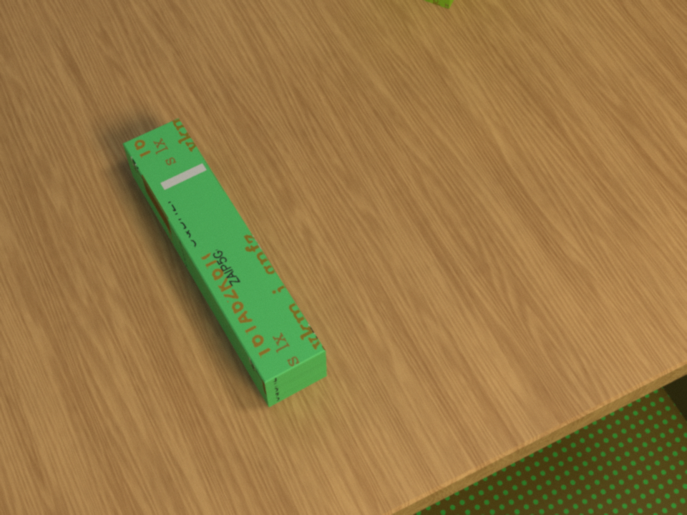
point-to-point distance point x=323, y=373–the box at x=226, y=263: 3.5 in
depth at the box at x=226, y=263: 25.9 in
point x=98, y=130 depth from viewpoint: 29.8 in
d(point x=455, y=41, point x=278, y=340): 11.5 in
point x=418, y=376 z distance from camera: 26.1 in
point x=323, y=373 depth from viewpoint: 25.8 in
point x=455, y=41 observed depth: 31.3 in
